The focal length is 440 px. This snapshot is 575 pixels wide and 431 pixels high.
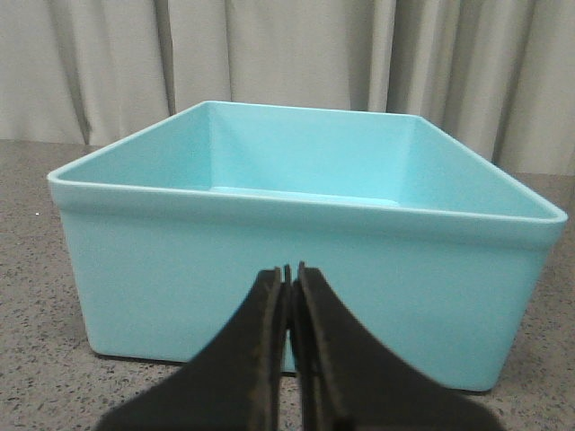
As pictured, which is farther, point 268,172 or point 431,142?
point 268,172

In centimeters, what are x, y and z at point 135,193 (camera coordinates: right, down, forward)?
(-6.9, -0.1, 19.8)

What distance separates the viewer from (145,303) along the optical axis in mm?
223

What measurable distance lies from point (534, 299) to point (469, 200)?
96mm

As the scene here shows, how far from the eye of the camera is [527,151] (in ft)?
2.28

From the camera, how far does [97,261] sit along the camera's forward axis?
21.5 cm

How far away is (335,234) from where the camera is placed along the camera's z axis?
0.20 meters

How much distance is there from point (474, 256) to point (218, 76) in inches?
20.59

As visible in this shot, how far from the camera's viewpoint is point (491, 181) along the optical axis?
27.1 cm

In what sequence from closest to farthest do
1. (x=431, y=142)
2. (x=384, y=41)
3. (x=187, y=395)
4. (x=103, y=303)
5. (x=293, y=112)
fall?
(x=187, y=395) → (x=103, y=303) → (x=431, y=142) → (x=293, y=112) → (x=384, y=41)

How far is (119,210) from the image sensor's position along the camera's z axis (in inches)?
7.98

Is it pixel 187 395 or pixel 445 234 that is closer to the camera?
pixel 187 395

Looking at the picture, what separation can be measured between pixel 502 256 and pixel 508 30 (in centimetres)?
53.7

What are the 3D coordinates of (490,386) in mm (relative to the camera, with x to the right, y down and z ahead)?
(104, 99, 230)

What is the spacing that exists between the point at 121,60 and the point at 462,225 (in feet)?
1.90

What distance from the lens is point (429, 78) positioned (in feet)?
2.13

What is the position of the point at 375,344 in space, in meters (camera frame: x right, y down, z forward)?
(0.015, 0.027, 0.079)

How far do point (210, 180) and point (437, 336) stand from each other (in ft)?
1.12

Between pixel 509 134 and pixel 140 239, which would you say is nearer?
pixel 140 239

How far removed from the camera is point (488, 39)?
2.082 ft

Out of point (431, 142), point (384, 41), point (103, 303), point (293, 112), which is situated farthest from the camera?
point (384, 41)

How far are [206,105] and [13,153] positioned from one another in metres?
0.33

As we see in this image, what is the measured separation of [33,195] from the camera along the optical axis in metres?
0.47
